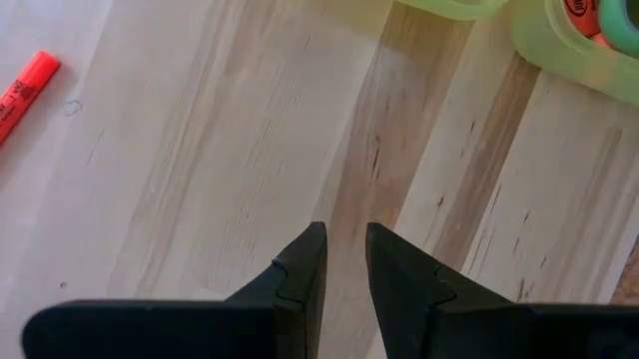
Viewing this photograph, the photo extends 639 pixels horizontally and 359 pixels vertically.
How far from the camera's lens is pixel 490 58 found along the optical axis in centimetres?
17.3

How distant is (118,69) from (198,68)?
42mm

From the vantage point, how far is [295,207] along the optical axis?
0.581 feet

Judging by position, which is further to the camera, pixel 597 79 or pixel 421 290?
pixel 597 79

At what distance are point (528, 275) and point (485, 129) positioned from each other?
0.088 m

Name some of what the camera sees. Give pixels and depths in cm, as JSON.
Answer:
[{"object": "orange marker", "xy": [24, 89], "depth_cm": 15.7}]

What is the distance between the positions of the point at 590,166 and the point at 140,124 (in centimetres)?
24.8

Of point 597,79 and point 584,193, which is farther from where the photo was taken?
point 584,193

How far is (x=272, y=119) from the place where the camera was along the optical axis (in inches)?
6.81

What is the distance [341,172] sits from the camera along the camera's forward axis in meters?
0.176

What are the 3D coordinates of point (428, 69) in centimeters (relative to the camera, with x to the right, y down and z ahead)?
(5.7, -6.1, 17.3)

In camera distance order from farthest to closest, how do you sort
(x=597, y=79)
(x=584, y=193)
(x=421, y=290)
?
(x=584, y=193) → (x=597, y=79) → (x=421, y=290)

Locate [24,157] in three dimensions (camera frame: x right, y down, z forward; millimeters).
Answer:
(-157, -13, 169)

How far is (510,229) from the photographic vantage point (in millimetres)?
182

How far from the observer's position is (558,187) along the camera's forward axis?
17.9cm

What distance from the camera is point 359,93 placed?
0.568 ft

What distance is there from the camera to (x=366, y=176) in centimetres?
17.7
